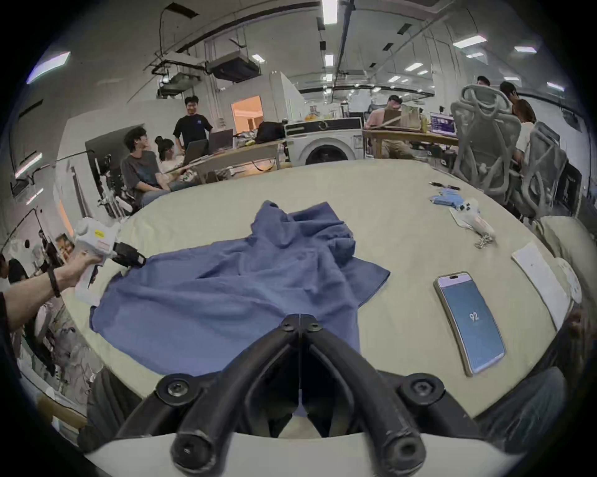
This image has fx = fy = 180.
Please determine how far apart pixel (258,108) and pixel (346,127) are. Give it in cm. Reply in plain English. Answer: Approximately 550.6 cm.
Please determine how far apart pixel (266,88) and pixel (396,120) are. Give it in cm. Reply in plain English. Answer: Approximately 561.5 cm.
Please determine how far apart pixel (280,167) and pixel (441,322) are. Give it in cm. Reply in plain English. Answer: Approximately 147.3 cm.
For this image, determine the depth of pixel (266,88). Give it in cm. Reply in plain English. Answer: Depth: 444.1 cm.
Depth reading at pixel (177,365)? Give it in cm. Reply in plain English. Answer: That's 14.1 cm.
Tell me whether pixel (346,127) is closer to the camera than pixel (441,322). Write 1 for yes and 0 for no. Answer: 0
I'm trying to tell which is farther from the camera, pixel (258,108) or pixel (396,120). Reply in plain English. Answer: Pixel (258,108), I'd say.
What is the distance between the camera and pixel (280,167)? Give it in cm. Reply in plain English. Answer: About 140.8 cm.
